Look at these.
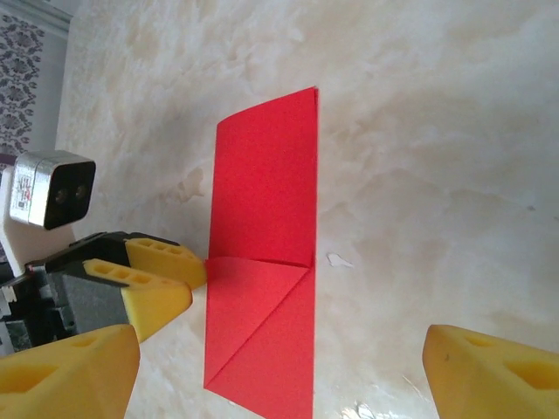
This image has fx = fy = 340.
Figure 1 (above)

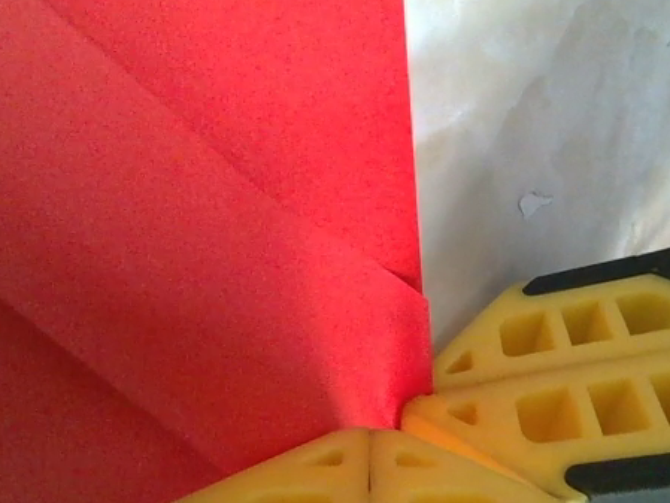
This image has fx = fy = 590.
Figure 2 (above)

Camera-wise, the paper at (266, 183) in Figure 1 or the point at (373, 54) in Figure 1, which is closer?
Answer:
point at (373, 54) in Figure 1
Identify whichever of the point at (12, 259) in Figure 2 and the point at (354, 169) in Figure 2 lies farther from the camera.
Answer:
point at (354, 169) in Figure 2
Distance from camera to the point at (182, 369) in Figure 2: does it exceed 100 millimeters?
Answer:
No
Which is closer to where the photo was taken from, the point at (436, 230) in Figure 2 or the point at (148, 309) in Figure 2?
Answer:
point at (148, 309) in Figure 2
